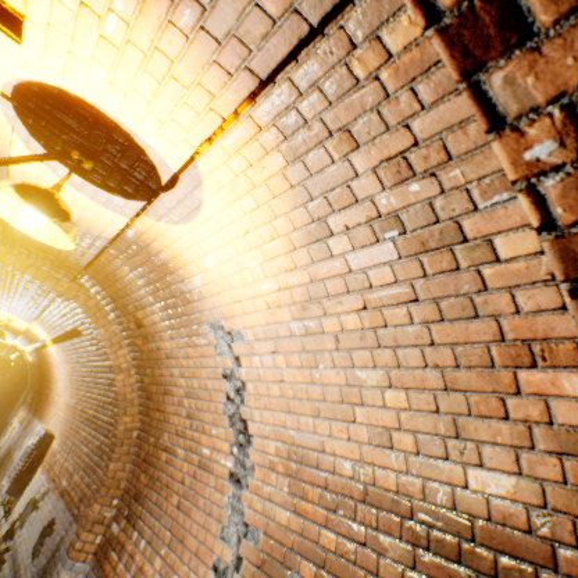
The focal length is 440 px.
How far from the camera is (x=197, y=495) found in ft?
13.0

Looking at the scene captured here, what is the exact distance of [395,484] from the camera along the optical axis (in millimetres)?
2086

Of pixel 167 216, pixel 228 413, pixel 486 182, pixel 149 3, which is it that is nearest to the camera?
pixel 486 182

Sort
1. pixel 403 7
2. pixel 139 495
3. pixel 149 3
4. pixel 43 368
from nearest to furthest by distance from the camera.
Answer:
pixel 403 7, pixel 149 3, pixel 139 495, pixel 43 368

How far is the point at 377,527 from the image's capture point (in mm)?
2177

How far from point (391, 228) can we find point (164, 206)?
172 centimetres

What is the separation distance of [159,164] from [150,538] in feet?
12.0

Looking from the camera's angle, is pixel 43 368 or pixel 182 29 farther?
pixel 43 368

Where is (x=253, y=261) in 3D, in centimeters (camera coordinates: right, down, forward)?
(-20, -17, 262)

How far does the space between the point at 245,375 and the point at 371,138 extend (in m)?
2.16

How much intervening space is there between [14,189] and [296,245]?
4.33 feet

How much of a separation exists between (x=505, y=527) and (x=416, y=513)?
435 millimetres

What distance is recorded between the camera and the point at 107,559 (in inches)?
198

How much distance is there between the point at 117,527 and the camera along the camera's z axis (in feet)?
17.2

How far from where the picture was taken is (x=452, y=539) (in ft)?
5.97

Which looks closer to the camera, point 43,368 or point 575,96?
point 575,96

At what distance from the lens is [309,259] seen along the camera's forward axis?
220cm

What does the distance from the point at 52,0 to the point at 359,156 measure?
4.10ft

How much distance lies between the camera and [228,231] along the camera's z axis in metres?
2.62

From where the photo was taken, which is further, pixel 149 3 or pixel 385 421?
pixel 385 421

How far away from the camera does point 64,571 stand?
526 centimetres

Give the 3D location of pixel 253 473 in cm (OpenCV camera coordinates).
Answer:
(-22, 124, 323)

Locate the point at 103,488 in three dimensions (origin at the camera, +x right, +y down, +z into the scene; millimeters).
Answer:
(-2083, 2230, 5532)
